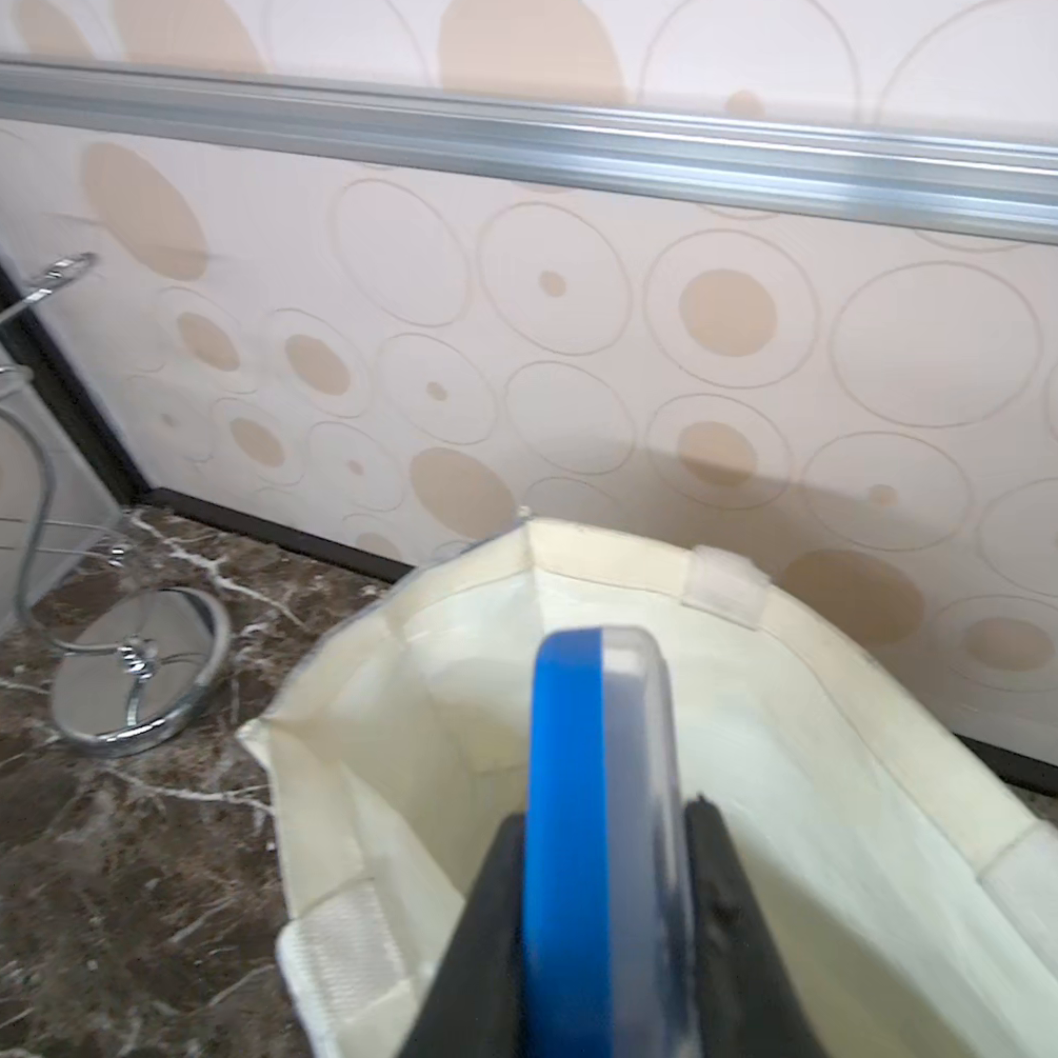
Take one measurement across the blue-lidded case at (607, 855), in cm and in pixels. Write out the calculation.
True size ~ 1.7 cm
Edges: (524, 860), (685, 851)
Size in the image = sqrt((685 - 524)**2 + (860 - 851)**2) = 161 px
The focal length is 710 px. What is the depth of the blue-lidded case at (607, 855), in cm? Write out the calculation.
Depth = focal length * true size / size in the image = 710 * 1.7 / 161 = 7.5 cm
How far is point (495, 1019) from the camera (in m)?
0.062
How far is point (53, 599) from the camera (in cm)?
68.5
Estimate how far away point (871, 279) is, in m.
0.371
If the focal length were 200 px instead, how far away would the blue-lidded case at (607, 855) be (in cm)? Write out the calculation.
Depth = focal length * true size / size in the image = 200 * 1.7 / 161 = 2.1 cm
